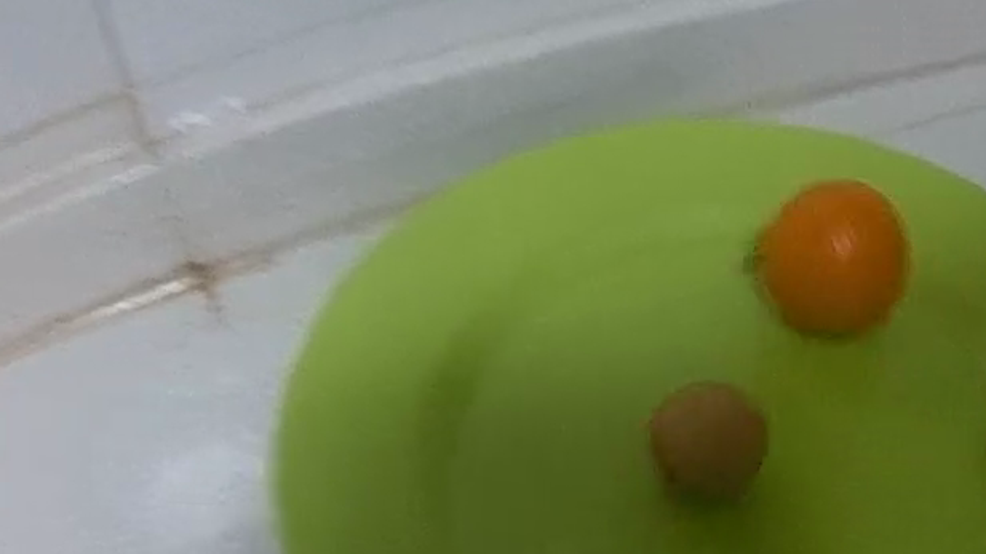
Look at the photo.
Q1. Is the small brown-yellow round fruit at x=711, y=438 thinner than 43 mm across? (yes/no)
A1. Yes

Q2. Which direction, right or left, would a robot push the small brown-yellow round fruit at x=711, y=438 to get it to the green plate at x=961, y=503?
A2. Right

